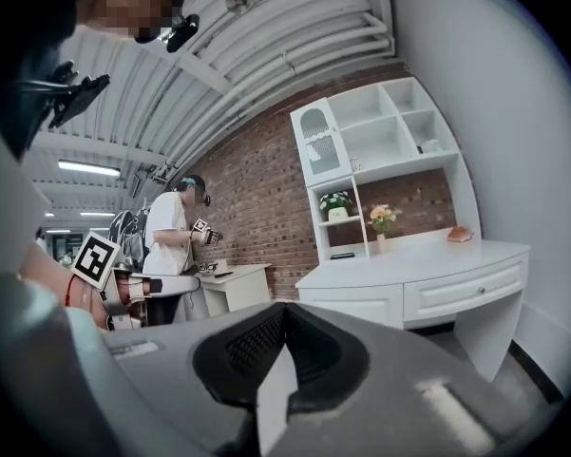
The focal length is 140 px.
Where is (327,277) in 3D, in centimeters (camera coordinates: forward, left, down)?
(57.7, -17.8, 21.0)

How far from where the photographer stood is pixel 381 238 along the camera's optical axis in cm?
79.8

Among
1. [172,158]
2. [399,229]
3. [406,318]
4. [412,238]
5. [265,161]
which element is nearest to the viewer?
[406,318]

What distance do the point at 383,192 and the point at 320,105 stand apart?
784 millimetres

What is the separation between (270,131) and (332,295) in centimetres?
166.7

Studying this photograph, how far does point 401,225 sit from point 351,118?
0.944 meters

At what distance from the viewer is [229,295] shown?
35.52 inches

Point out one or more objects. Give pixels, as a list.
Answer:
- wide drawer (468, 293)

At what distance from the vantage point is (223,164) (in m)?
1.770

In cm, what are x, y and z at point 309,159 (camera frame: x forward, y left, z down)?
(88.7, -15.6, -45.8)

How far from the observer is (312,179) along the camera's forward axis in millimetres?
879

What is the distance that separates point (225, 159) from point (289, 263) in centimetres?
158.8

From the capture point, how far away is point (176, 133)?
1773 mm

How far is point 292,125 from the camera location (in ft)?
4.290

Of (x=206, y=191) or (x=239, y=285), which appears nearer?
(x=239, y=285)

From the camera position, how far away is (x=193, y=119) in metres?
1.639

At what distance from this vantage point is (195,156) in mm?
2046

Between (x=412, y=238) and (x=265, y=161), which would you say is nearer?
(x=412, y=238)
